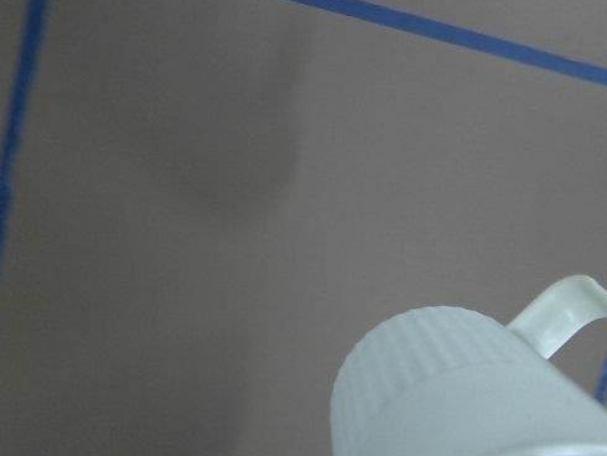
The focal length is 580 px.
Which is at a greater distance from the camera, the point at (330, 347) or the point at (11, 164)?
The point at (330, 347)

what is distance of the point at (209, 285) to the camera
0.348 metres

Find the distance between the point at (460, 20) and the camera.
0.337 metres

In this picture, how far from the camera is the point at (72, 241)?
0.332 metres

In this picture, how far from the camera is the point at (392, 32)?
0.333 metres

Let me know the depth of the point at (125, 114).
0.322 metres

